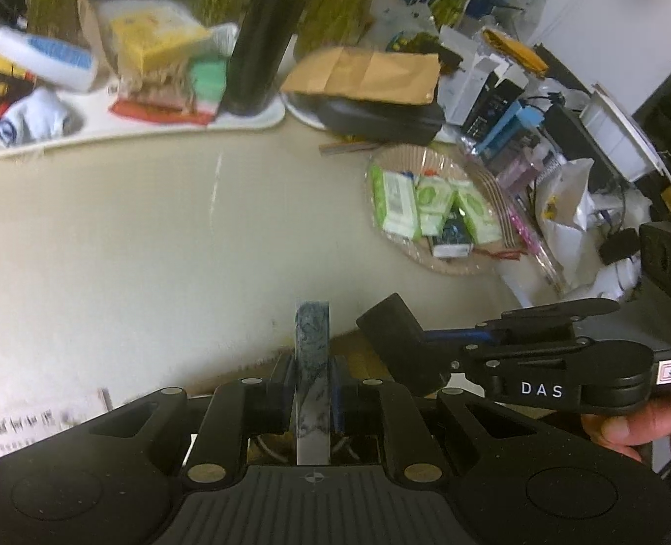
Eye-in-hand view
real distance the spot at pixel (46, 297) to the spot at pixel (406, 218) (centimetres) ... 39.8
the spot at pixel (581, 240) depth from viewpoint (centimetres) ... 53.1
camera depth of the spot at pixel (307, 469) (centimetres) ... 6.2
range to the spot at pixel (406, 218) (centimetres) ... 43.3
the spot at pixel (119, 37) vs the spot at pixel (27, 296) farther ... spot at pixel (119, 37)
distance from camera to the spot at pixel (162, 89) (centimetres) ... 35.5
the spot at pixel (119, 37)–the spot at pixel (162, 89) distance (centimetres) ... 9.8
